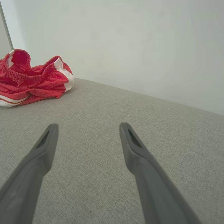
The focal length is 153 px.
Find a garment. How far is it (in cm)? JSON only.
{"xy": [29, 78], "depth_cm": 35.2}
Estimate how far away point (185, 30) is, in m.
0.42
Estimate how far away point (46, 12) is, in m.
0.76
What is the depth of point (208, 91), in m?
0.45
